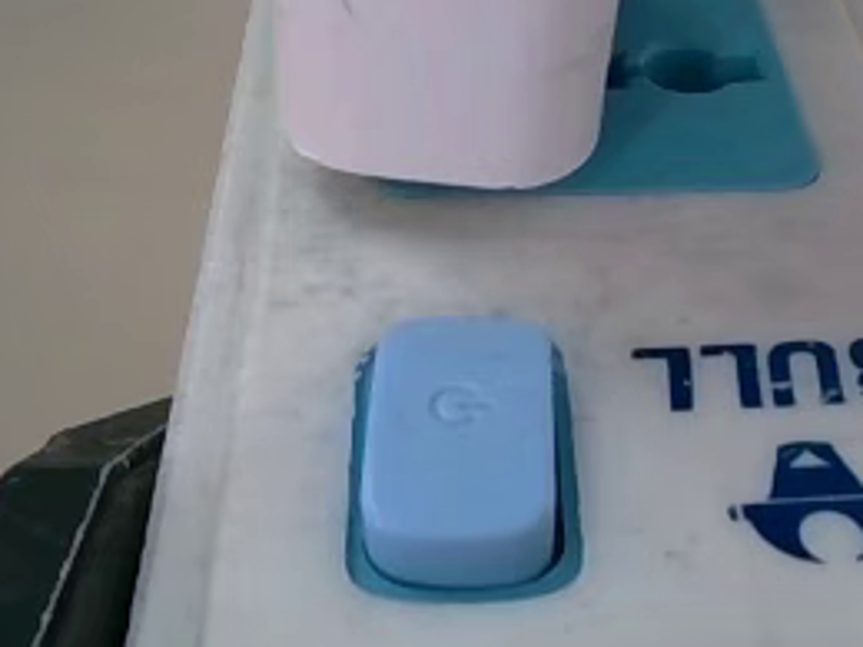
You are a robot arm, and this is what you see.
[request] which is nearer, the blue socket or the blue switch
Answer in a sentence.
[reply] It's the blue switch.
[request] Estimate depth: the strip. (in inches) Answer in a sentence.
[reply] The camera is 3 inches from the strip.
